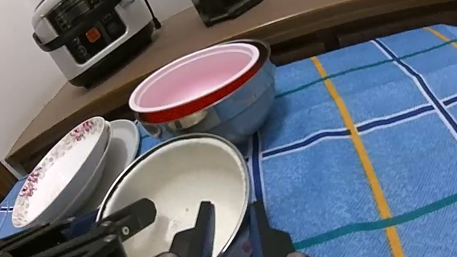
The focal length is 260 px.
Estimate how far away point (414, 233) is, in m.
0.11
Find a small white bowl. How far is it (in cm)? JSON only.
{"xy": [60, 176], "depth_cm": 30.8}
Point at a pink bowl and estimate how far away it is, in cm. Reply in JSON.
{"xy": [202, 72], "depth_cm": 25.5}
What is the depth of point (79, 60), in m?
0.38
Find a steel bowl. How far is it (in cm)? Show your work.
Position in the image: (235, 117)
Opposite edges: (176, 136), (274, 67)
Span in the image = sqrt((274 - 176)^2 + (136 - 67)^2) = 120 px
True span: about 9.0 cm
Depth = focal length * true span / span in the image = 260 * 9.0 / 120 = 19.5 cm
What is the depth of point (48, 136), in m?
0.41
